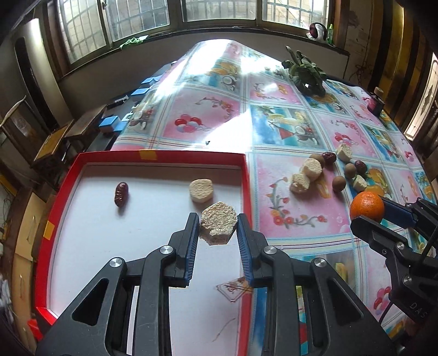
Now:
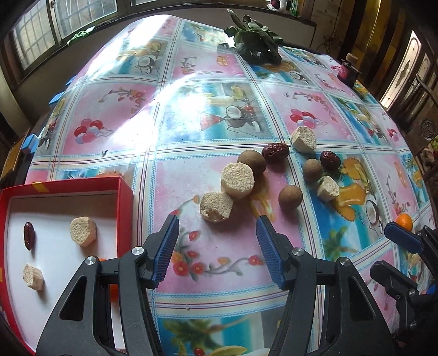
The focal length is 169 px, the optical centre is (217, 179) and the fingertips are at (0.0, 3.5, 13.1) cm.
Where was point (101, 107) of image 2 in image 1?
[198, 108]
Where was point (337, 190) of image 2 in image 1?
[365, 184]
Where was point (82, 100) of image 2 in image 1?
[179, 99]
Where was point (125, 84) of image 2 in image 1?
[215, 95]
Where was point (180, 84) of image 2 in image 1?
[257, 104]
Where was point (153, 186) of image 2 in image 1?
[255, 168]
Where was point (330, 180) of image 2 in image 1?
[361, 178]
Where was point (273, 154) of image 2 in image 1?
[328, 157]
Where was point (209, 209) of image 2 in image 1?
[297, 182]
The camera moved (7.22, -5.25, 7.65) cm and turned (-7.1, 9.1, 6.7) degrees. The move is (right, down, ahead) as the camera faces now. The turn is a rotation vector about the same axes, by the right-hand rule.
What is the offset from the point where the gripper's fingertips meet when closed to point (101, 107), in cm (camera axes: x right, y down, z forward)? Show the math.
Same point in image 1: (198, 108)
Lens distortion: too large to triangulate
Depth by eye ≈ 18.5 cm
Right of the camera ≈ -16.6 cm
Down from the camera ≈ -10.2 cm
Offset = (right, down, depth) - fingertips = (-16.6, -10.2, 18.5) - (0.0, 3.5, 13.1) = (-16.6, -13.7, 5.4) cm
Between the fingers? no
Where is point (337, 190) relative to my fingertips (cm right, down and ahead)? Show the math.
Same point in image 1: (365, 184)
Lens distortion: too large to triangulate
Depth by eye ≈ 13.8 cm
Right of the camera ≈ 12.1 cm
Down from the camera ≈ 1.1 cm
Offset = (right, down, depth) - fingertips = (12.1, 1.1, 13.8) - (0.0, 3.5, 13.1) = (12.1, -2.4, 0.7) cm
Between the fingers? no
